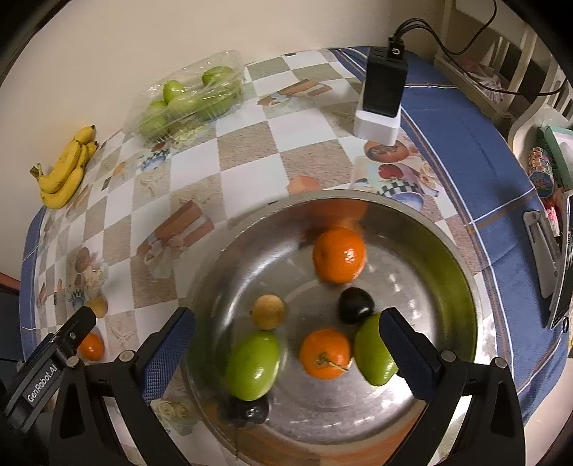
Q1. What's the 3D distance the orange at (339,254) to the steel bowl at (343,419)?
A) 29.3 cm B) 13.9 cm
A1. B) 13.9 cm

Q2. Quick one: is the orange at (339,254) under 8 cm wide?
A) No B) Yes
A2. B) Yes

